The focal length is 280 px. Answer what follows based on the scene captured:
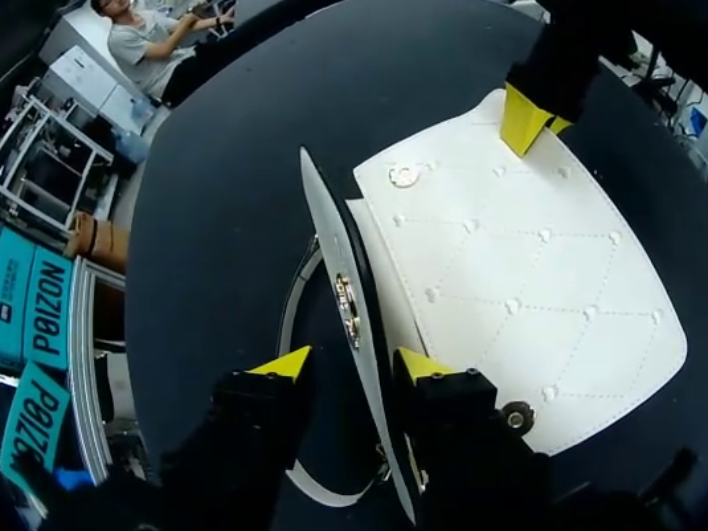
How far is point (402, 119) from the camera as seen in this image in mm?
224

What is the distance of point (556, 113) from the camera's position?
0.10m

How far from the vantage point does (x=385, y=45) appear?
27.5 centimetres

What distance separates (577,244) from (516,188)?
4.8 cm

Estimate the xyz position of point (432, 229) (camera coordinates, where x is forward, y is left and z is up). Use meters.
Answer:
(0.156, -0.045, 0.020)

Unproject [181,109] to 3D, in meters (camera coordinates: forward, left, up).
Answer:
(0.453, 0.375, 0.333)

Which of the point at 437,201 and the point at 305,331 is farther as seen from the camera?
the point at 305,331

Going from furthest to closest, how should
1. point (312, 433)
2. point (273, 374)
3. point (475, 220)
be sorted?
point (312, 433), point (475, 220), point (273, 374)

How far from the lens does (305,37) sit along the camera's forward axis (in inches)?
14.25

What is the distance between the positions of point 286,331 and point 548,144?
21.6 centimetres

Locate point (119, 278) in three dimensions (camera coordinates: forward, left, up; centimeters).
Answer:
(70.2, 79.0, -5.7)

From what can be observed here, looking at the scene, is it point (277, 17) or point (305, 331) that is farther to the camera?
point (277, 17)

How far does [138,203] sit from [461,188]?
0.50 metres

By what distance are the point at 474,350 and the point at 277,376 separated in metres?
0.08

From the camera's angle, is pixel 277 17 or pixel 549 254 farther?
pixel 277 17

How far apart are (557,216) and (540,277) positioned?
0.04 meters

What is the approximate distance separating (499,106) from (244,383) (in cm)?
20.9

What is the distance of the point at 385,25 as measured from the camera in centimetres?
29.5

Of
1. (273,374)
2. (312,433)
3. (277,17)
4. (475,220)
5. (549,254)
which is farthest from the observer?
(277,17)

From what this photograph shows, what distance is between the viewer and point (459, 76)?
22.0cm

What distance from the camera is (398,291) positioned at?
5.52 inches

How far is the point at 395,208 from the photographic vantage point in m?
0.17

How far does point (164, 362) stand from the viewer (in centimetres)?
24.0
